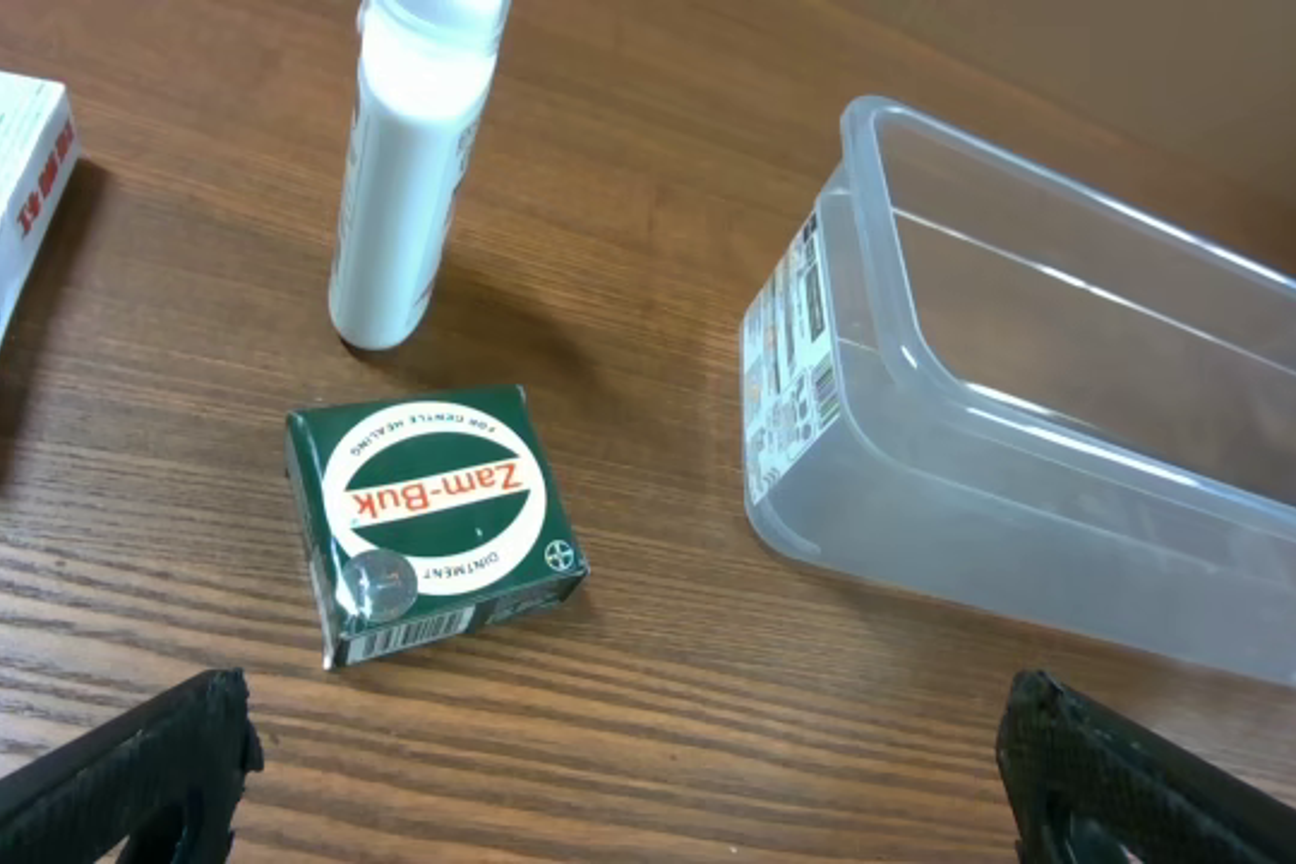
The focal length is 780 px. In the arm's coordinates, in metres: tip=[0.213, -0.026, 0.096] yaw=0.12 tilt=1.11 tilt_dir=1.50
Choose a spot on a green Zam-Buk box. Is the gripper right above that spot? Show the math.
Green Zam-Buk box: pixel (440, 538)
Going straight down, the gripper lands at: (453, 839)
Error right in the picture ≈ -0.017 m
Error up in the picture ≈ 0.060 m
Picture right, in the arm's axes = (cos(yaw), sin(yaw)) = (cos(0.12), sin(0.12)) = (0.993, 0.120)
Picture up, in the arm's axes = (-sin(yaw), cos(yaw)) = (-0.120, 0.993)
Move = error right × picture right + error up × picture up = -0.017 × (0.993, 0.120) + 0.060 × (-0.120, 0.993) = (-0.024, 0.058) m
New position = tip + move = (0.213, -0.026) + (-0.024, 0.058) = (0.189, 0.032) m
Length of the move = √((-0.024)² + 0.058²) = 0.063 m
Lined up (within 0.02 m)? 0.063 ≥ 0.02, so no
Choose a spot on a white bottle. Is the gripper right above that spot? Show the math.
White bottle: pixel (428, 37)
Going straight down, the gripper lands at: (453, 839)
Error right in the picture ≈ -0.046 m
Error up in the picture ≈ 0.148 m
Picture right, in the arm's axes = (cos(yaw), sin(yaw)) = (cos(0.12), sin(0.12)) = (0.993, 0.120)
Picture up, in the arm's axes = (-sin(yaw), cos(yaw)) = (-0.120, 0.993)
Move = error right × picture right + error up × picture up = -0.046 × (0.993, 0.120) + 0.148 × (-0.120, 0.993) = (-0.063, 0.141) m
New position = tip + move = (0.213, -0.026) + (-0.063, 0.141) = (0.150, 0.115) m
Length of the move = √((-0.063)² + 0.141²) = 0.154 m
Lined up (within 0.02 m)? 0.154 ≥ 0.02, so no
